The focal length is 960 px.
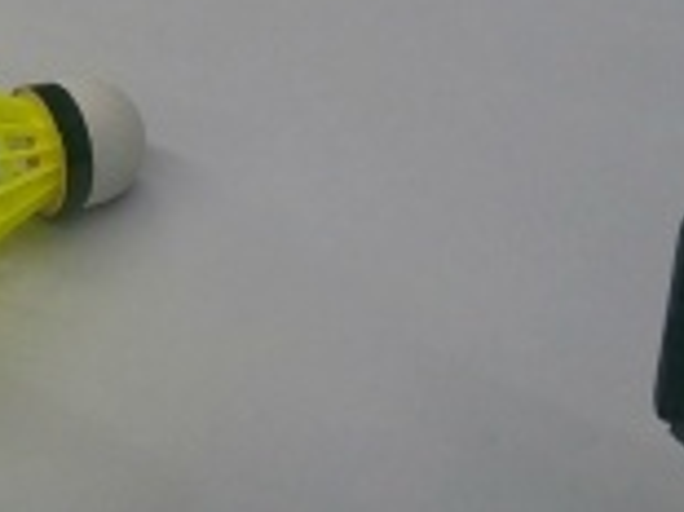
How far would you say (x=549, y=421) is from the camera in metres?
0.172

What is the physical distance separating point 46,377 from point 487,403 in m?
0.078

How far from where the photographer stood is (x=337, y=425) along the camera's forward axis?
16.8cm

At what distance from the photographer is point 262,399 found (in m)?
0.170

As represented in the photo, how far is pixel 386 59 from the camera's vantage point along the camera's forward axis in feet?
0.793

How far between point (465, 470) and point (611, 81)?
0.118 meters

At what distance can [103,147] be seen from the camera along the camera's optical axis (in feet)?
0.604

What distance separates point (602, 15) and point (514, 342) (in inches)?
4.60

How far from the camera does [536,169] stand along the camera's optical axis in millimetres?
217

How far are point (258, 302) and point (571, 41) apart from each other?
4.65 inches

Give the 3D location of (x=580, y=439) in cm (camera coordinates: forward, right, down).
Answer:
(17.1, 4.0, 3.1)

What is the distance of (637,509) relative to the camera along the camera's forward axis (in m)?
0.162

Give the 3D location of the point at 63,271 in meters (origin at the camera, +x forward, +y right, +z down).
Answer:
(0.187, -0.056, 0.003)

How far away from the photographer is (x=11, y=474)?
0.156 meters

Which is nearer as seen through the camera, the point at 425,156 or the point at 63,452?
the point at 63,452

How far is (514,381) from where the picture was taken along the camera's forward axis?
0.178m

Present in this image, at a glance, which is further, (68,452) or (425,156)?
(425,156)

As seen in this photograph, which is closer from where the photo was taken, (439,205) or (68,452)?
(68,452)

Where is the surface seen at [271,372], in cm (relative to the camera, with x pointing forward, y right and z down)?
(17.4, -1.3, 2.1)

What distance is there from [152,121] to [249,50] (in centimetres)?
3.6

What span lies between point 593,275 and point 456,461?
0.053m
